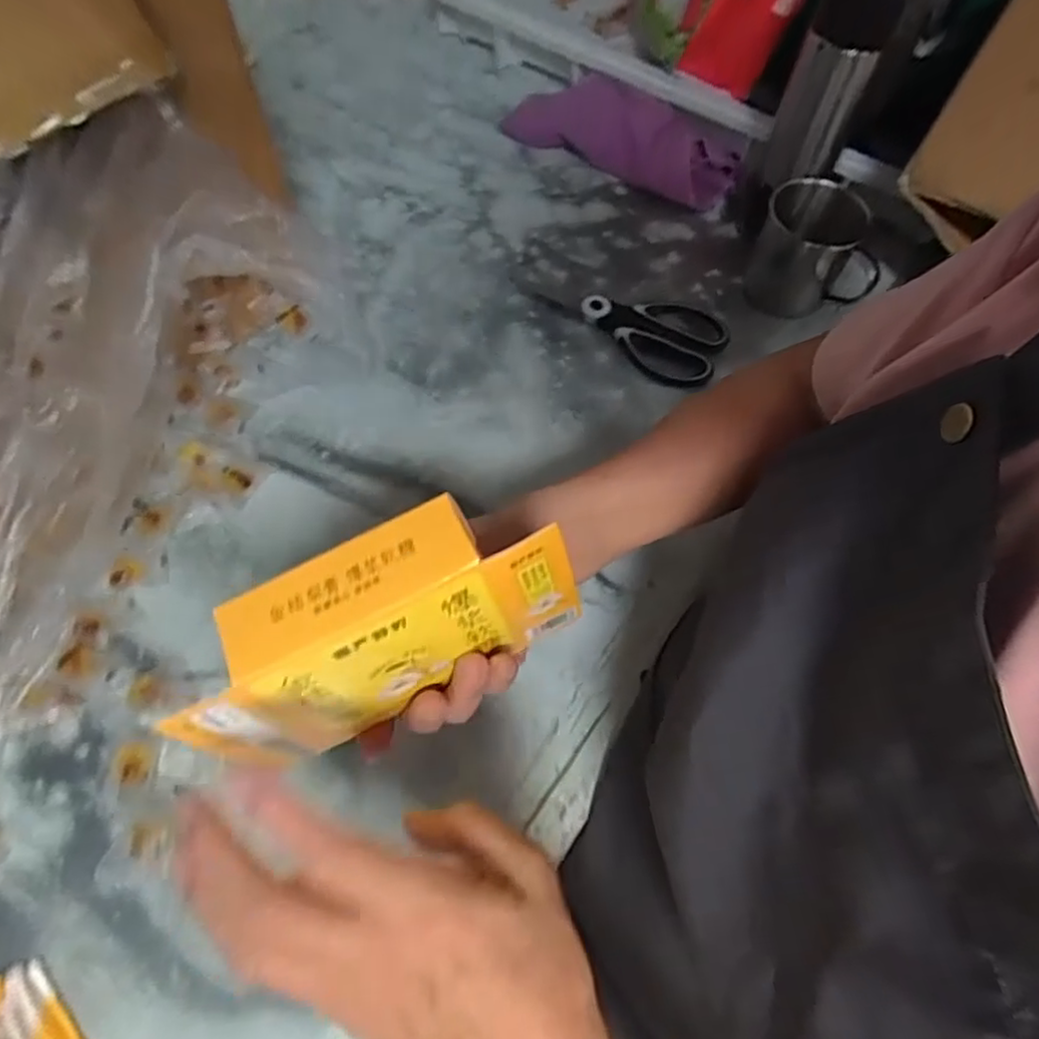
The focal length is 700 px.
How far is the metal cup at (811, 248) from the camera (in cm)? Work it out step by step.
Opposite edges: (801, 177), (800, 317)
True size ≈ 12.2 cm
Size in the image = √((801 − 800)² + (317 − 177)²) = 140 px
Distance = focal length × true size / size in the image = 700 × 12.2 / 140 = 61.0 cm
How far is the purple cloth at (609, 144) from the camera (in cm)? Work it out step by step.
Opposite edges: (520, 101), (734, 184)
True size ≈ 23.5 cm
Size in the image = √((734 − 520)² + (184 − 101)²) = 230 px
Distance = focal length × true size / size in the image = 700 × 23.5 / 230 = 71.5 cm
